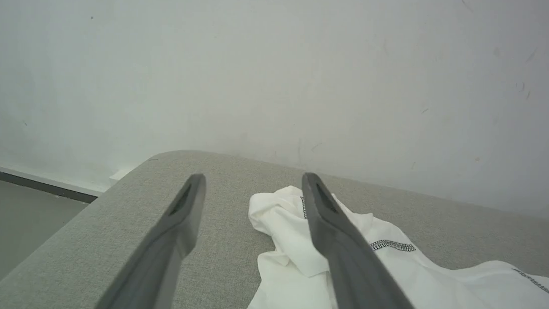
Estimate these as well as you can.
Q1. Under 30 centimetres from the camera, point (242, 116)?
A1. Nope

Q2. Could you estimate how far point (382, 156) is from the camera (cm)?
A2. 59.6 centimetres

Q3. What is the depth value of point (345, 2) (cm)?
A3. 45.7 centimetres

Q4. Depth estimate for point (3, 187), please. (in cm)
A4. 84.8 centimetres

